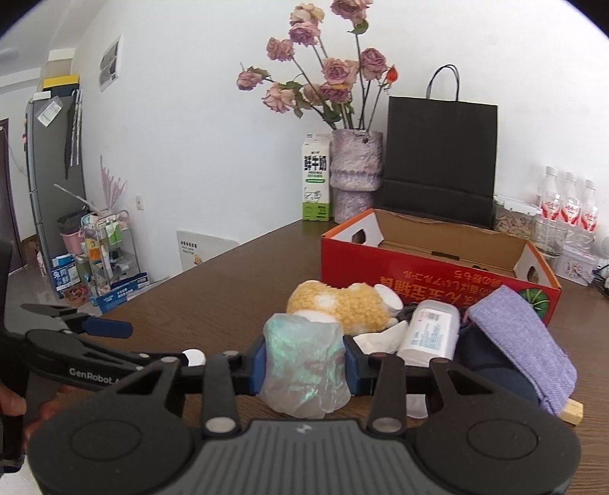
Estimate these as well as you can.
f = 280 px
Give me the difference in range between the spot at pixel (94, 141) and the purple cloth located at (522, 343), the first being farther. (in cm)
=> Around 133.5 centimetres
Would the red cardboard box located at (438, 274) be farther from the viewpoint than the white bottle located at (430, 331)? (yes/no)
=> Yes
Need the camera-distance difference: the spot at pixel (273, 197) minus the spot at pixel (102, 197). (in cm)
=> Around -75.9 centimetres
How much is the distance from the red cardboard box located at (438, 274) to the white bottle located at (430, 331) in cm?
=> Around 14.0 centimetres
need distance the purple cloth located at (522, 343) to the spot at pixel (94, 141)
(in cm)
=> Around 249.0 centimetres
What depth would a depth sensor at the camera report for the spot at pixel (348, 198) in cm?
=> Around 66.5 centimetres
